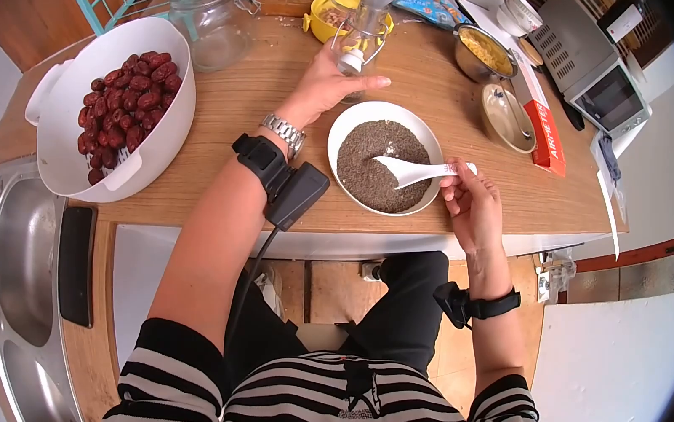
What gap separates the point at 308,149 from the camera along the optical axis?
305mm

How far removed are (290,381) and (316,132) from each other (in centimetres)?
28.0

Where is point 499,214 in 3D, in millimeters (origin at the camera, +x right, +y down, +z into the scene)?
(186, 3, 254)

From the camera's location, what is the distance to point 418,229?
1.011 ft

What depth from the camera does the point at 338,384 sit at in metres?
0.215

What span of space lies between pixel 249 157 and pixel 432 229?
231mm

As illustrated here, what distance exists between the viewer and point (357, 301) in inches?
39.45

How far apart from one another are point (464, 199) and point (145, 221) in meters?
0.392

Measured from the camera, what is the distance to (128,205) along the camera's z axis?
249mm

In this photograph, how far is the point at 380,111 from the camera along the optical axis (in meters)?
0.317

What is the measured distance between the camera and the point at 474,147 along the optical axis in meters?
0.358

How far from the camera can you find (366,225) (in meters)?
0.296

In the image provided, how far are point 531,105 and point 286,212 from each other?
50.1 centimetres

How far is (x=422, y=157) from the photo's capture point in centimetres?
31.6

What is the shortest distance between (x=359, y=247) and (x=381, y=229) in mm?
732

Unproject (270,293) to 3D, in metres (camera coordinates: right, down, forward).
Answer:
(-0.229, 0.285, 0.851)

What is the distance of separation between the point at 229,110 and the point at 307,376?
32.4 cm

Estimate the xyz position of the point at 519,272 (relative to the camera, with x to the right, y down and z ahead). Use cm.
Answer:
(112.5, 36.3, 126.5)
